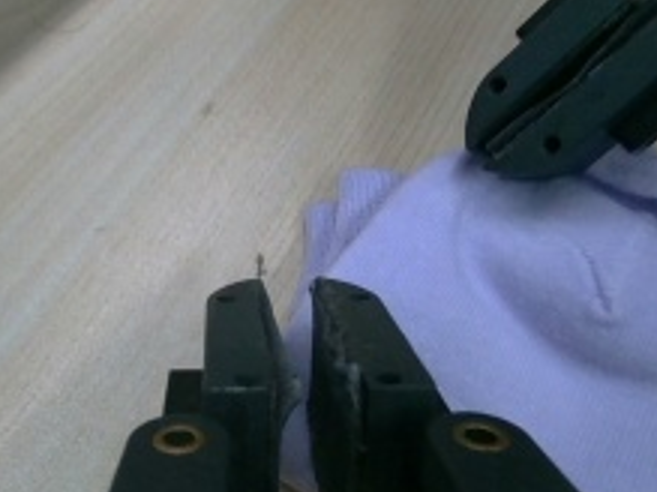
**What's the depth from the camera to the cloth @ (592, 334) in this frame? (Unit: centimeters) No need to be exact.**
12 cm

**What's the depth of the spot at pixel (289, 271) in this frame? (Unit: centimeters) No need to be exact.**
13 cm

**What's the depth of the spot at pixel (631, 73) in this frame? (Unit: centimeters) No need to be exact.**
12 cm

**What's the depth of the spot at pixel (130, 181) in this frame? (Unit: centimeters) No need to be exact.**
14 cm

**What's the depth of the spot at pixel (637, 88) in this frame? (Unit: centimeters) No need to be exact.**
12 cm

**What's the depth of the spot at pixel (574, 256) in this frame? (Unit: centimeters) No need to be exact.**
13 cm

